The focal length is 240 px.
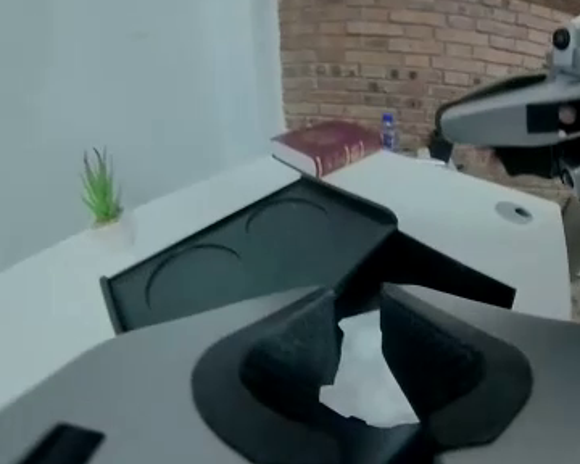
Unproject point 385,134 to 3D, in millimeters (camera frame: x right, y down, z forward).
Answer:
(455, -467, 1048)

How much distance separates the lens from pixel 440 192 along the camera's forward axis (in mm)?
439

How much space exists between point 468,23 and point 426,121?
547 mm

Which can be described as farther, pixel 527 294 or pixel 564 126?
pixel 527 294

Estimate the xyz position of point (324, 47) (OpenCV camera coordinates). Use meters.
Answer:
(0.127, -0.899, 0.975)

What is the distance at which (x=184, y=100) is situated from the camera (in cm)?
84.8

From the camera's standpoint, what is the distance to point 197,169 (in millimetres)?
1017

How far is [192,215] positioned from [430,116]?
117.0 centimetres

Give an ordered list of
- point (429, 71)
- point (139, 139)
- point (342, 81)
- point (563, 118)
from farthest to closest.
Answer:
point (342, 81), point (429, 71), point (139, 139), point (563, 118)

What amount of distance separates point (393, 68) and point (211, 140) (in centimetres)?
93.4

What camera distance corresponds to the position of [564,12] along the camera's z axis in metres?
0.356

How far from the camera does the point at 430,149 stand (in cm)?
103.3

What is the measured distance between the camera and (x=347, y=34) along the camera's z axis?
35.22 inches

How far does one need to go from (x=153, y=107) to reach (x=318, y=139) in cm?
58.7

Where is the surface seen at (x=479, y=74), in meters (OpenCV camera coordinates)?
(0.888, -0.732, 0.767)

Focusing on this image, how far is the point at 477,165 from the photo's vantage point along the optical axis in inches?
41.71

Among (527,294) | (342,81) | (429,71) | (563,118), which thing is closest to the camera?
(563,118)

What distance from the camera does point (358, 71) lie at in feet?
3.261

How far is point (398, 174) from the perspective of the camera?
51.3 cm

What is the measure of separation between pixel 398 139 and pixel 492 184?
2.690 ft

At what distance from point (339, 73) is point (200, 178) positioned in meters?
0.832

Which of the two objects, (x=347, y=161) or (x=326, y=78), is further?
(x=326, y=78)
